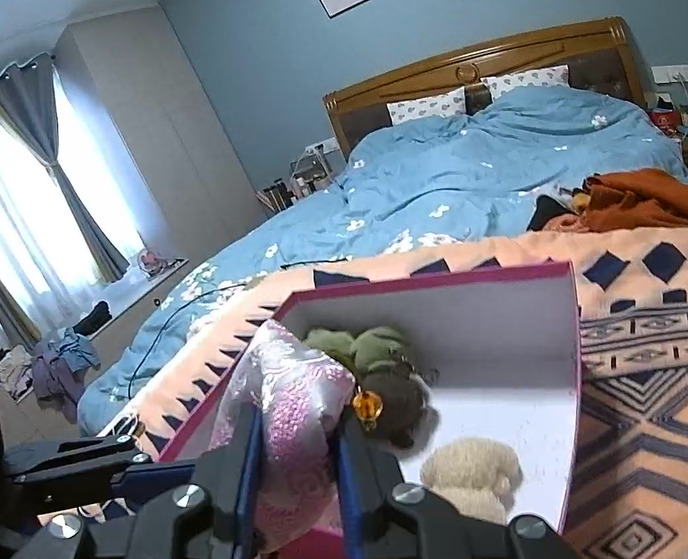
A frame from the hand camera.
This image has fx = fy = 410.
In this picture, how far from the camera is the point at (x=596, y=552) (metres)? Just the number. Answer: 0.183
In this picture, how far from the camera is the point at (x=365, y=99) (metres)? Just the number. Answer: 2.188
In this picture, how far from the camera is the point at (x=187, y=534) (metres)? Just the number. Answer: 0.062
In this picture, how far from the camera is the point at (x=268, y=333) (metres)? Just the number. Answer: 0.132
